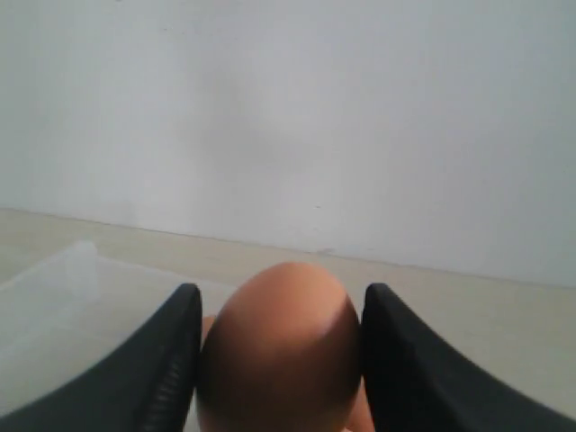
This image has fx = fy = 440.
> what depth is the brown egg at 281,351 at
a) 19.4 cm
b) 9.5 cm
b) 9.5 cm
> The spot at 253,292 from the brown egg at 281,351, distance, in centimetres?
1.6 cm
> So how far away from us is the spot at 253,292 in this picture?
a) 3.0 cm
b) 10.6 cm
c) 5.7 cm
b) 10.6 cm
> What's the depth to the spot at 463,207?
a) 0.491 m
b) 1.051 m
a) 0.491 m
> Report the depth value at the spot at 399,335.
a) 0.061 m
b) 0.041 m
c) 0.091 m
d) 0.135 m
c) 0.091 m
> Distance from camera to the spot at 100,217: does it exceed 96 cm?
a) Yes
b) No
b) No
